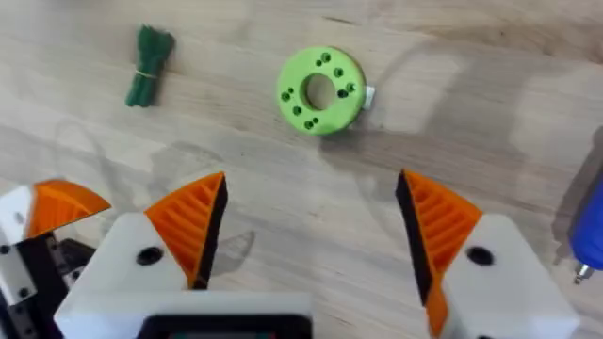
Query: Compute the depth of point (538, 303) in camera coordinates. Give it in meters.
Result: 0.101 meters
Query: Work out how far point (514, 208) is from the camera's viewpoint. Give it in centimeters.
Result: 33.1 centimeters
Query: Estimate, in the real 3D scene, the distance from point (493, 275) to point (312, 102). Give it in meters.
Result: 0.283 meters
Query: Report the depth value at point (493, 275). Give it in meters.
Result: 0.111 meters
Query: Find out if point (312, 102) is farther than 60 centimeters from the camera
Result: no
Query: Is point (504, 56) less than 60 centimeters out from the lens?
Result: yes
